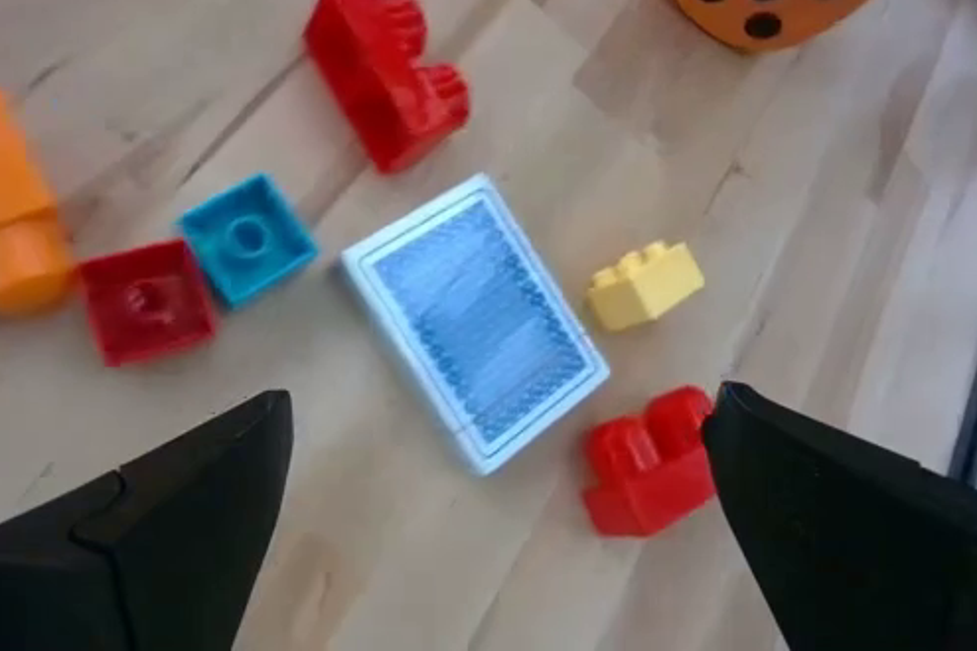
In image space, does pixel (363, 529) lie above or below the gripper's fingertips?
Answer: below
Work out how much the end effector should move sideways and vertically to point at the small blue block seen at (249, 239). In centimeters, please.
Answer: left by 7.2 centimeters, up by 0.4 centimeters
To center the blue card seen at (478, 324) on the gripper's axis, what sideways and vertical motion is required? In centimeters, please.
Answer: right by 0.2 centimeters, down by 3.0 centimeters
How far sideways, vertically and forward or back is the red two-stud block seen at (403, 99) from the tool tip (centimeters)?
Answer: left by 2.4 centimeters, up by 4.6 centimeters, forward by 13.1 centimeters
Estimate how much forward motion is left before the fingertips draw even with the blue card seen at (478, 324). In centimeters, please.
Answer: approx. 11.4 centimeters
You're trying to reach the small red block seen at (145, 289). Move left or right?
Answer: left
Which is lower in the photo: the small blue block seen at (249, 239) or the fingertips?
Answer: the fingertips
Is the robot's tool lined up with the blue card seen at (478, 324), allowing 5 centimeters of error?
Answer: yes
